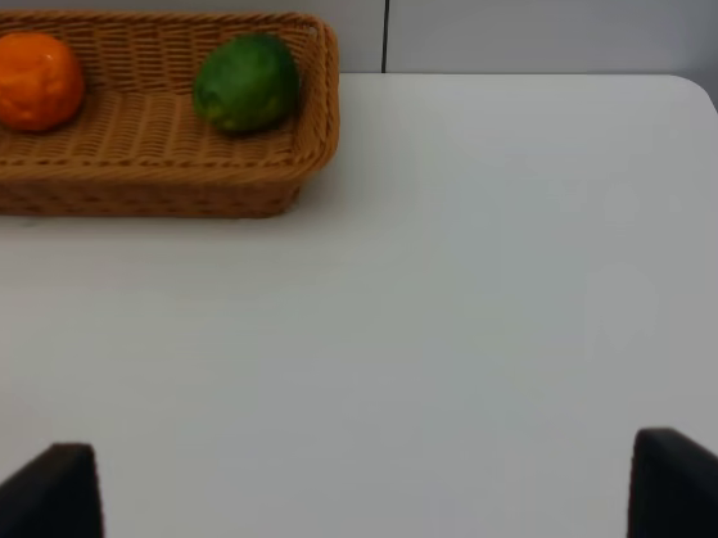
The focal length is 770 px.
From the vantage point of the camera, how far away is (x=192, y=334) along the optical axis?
474 mm

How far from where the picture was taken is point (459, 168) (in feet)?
1.95

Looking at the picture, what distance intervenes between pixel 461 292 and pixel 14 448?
28.0 cm

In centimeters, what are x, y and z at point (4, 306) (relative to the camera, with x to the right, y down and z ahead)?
(-22.4, 2.4, 48.7)

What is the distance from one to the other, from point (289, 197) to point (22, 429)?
22.1 centimetres

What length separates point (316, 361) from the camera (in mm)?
461

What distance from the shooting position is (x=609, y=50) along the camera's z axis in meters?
0.68

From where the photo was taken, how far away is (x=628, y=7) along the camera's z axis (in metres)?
0.65

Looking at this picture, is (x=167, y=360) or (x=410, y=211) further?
(x=410, y=211)

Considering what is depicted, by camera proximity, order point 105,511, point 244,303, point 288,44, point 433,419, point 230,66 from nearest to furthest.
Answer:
point 105,511, point 433,419, point 244,303, point 230,66, point 288,44

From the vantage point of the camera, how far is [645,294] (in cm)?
50.4

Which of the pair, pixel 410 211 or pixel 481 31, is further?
pixel 481 31

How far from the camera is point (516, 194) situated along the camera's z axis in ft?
1.88

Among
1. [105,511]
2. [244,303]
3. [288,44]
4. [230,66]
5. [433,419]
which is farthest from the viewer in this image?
[288,44]

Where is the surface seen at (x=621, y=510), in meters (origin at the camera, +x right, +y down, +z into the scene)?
(0.132, 0.122, 0.397)

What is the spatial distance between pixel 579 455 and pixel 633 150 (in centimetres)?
28.8

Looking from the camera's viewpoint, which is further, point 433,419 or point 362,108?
point 362,108

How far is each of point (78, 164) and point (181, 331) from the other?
12.2 cm

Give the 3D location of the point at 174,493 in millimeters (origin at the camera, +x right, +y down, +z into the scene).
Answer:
(-96, 116, 400)

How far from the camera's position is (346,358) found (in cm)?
46.3

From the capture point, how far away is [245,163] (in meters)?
0.48

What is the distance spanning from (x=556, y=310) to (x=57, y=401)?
0.31m

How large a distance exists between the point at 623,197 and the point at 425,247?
15.7cm
